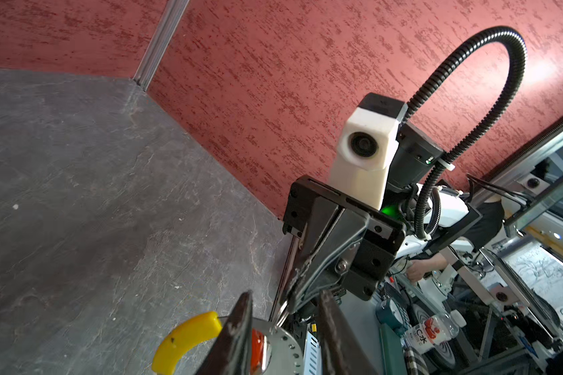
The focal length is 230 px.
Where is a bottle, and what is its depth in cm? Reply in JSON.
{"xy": [438, 329], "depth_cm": 68.8}
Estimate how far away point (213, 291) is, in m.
0.427
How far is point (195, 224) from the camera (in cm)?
50.3
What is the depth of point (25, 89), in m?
0.441
